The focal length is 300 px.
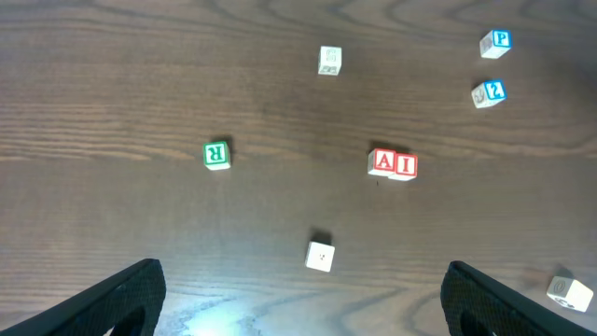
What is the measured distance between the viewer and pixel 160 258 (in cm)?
39.2

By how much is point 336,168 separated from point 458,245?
203 millimetres

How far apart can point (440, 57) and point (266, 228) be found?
38.1cm

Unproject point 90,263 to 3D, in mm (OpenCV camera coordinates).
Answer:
(-270, 122, 384)

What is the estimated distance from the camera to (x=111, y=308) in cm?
7.1

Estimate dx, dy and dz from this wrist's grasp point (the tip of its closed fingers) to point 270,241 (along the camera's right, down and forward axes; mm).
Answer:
(-40, 64, 311)

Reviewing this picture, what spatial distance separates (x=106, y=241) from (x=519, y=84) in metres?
0.653

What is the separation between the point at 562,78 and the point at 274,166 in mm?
493

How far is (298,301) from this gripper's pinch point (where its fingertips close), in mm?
330

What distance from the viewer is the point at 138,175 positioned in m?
0.411

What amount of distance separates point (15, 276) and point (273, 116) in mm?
386

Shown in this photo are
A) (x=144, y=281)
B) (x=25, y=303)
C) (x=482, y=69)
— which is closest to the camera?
(x=144, y=281)

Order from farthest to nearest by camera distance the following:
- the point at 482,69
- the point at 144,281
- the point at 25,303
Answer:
1. the point at 482,69
2. the point at 25,303
3. the point at 144,281

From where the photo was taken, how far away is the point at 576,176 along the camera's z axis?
0.459 metres

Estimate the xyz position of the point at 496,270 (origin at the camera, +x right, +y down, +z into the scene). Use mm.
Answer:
(275, 143, 421)

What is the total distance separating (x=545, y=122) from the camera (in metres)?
0.473

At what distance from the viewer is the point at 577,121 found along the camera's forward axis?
18.82 inches

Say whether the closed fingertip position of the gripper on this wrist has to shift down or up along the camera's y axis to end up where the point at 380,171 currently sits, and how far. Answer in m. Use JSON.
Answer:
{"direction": "up", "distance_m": 0.030}

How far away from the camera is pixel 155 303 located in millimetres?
92

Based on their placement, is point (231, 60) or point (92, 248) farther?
point (231, 60)

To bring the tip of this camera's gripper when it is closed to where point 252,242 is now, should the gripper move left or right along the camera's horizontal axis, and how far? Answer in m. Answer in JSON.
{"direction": "left", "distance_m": 0.064}

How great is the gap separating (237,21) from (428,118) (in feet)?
1.083

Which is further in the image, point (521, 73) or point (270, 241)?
point (521, 73)

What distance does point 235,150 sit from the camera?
42.7 cm

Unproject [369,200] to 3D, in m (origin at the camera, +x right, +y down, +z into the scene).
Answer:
(0.097, 0.045, 0.428)

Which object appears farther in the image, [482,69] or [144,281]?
[482,69]

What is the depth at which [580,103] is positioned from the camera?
19.10 inches
